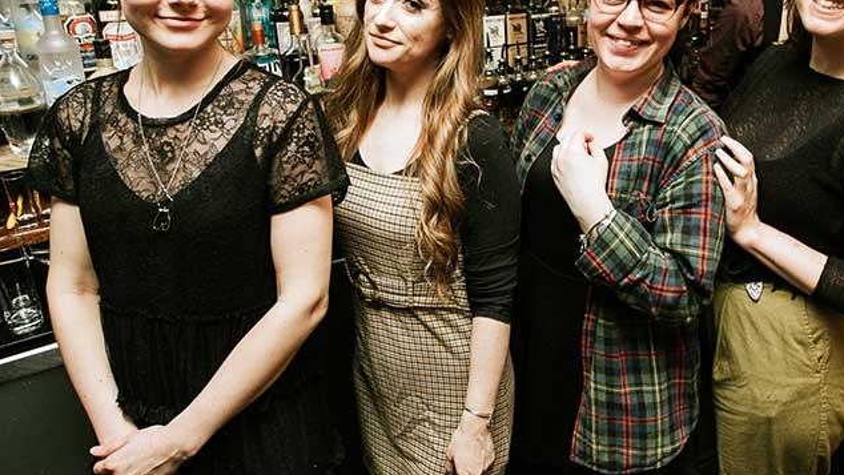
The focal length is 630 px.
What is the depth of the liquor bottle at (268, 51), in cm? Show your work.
Edges: (262, 20), (273, 74)
True size ≈ 17.1 cm
Size in pixels = sqrt((273 - 262)^2 + (74 - 20)^2) = 55 px
Distance = focal length * true size / size in pixels = 630 * 17.1 / 55 = 195.9 cm
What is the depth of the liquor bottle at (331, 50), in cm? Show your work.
Edges: (323, 3), (333, 79)
True size ≈ 24.0 cm
Size in pixels = sqrt((333 - 323)^2 + (79 - 3)^2) = 77 px
Distance = focal length * true size / size in pixels = 630 * 24.0 / 77 = 196.4 cm
